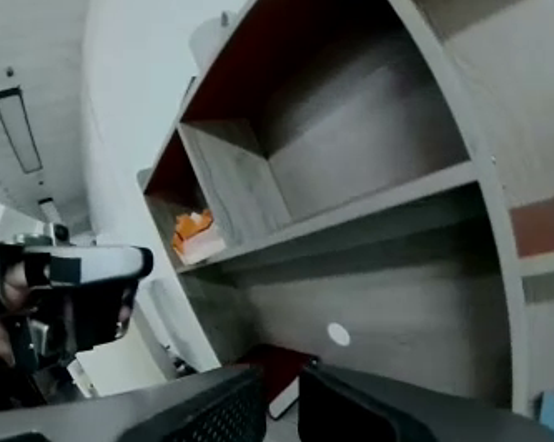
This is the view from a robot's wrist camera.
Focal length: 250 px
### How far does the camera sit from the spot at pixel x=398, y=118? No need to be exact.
26 centimeters.

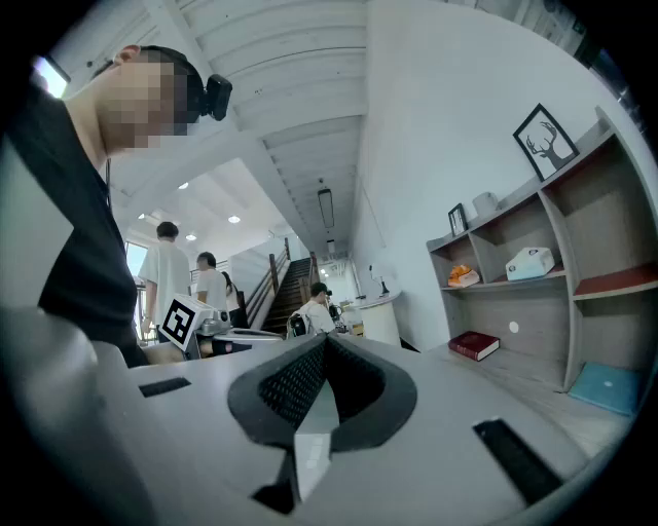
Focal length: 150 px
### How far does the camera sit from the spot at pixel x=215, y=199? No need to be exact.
239 centimeters.

